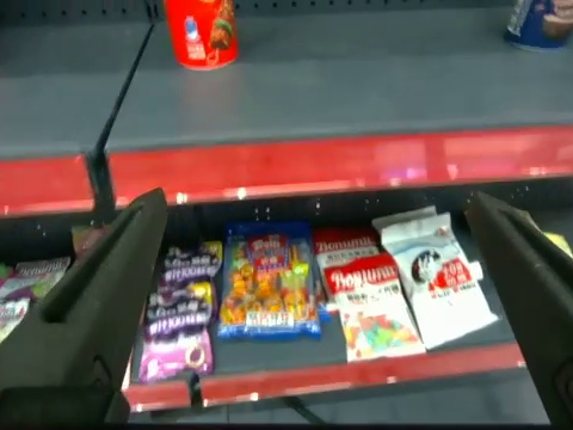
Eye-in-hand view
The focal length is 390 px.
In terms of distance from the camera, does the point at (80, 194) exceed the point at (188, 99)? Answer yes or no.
No
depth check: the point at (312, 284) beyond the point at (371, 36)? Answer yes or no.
Yes
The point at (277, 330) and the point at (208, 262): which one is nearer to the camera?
The point at (277, 330)
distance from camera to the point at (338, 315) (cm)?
Approximately 64.1 centimetres
